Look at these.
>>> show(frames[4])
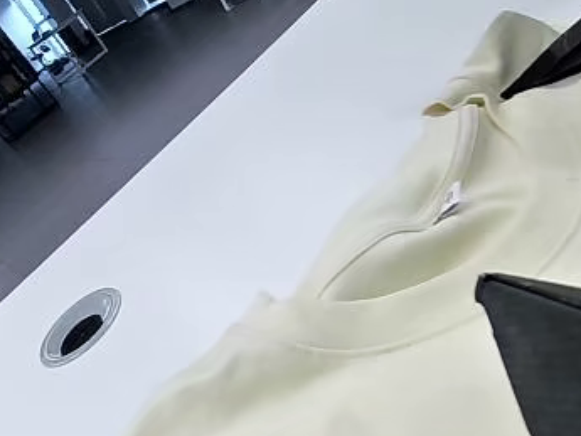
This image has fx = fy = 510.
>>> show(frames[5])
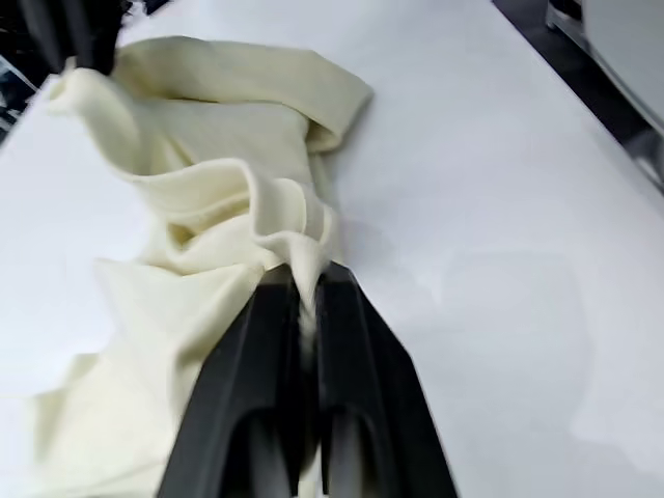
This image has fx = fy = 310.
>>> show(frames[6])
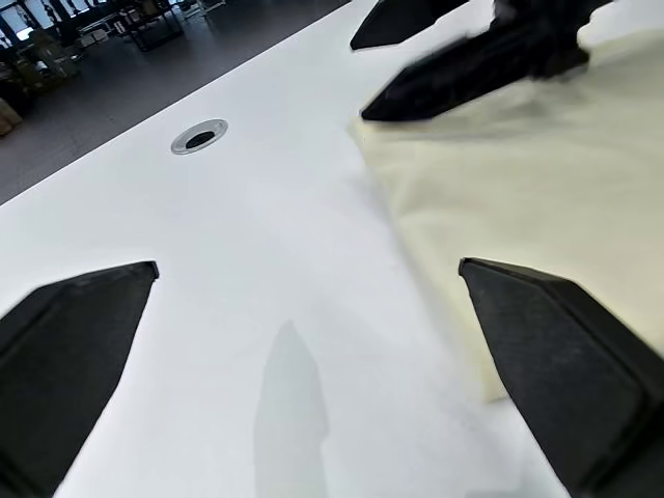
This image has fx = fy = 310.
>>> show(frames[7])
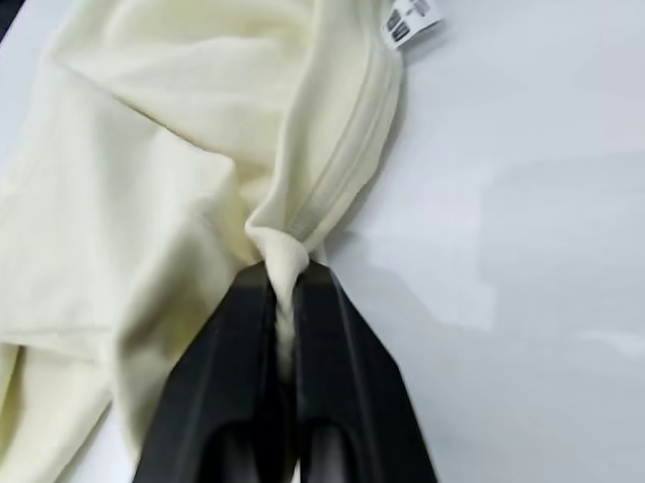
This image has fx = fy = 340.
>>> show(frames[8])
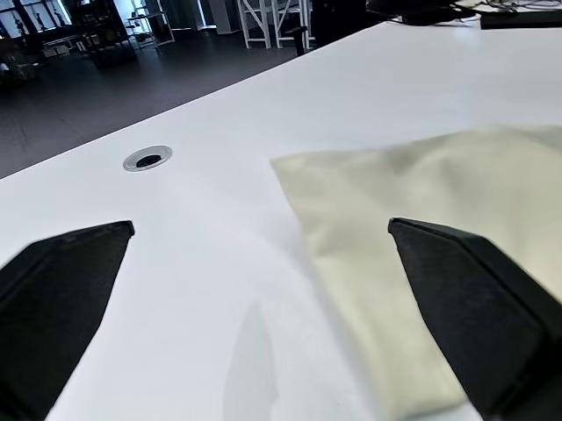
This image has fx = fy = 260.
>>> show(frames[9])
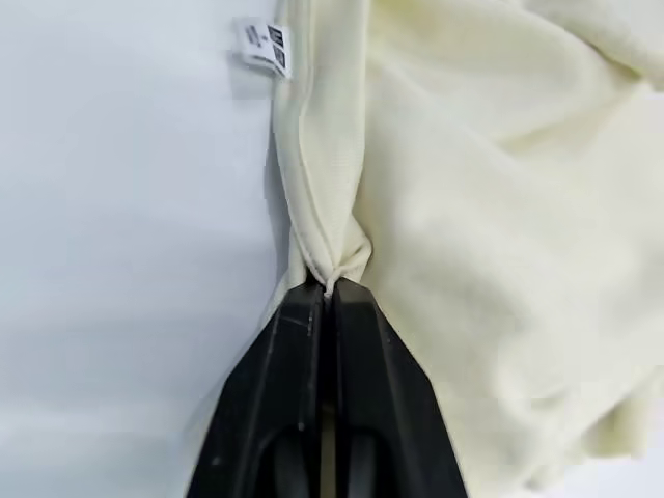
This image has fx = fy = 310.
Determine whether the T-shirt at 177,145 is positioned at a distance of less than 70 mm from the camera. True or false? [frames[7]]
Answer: False
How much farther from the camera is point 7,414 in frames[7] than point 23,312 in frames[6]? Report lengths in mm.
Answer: 74 mm
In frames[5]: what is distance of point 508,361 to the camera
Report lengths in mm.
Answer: 124 mm
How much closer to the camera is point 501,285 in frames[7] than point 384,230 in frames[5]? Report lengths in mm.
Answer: 89 mm
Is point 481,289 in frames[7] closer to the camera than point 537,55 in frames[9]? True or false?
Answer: True
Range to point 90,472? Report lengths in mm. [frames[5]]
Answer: 155 mm
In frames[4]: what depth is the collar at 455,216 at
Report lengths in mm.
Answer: 222 mm
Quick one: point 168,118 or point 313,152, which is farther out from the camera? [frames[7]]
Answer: Point 168,118
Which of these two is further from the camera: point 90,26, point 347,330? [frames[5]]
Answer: Point 90,26
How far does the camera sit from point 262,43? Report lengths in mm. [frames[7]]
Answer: 119 mm
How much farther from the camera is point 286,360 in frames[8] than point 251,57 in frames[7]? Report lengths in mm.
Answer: 28 mm
